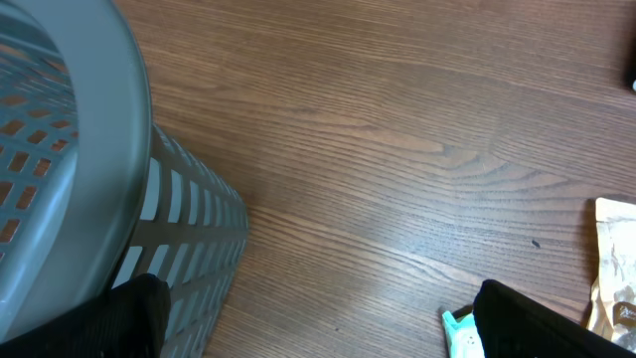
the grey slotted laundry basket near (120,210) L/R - Left.
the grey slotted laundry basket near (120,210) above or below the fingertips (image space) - Above.
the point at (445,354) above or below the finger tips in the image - Below.
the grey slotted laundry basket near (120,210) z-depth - 8.2 cm.
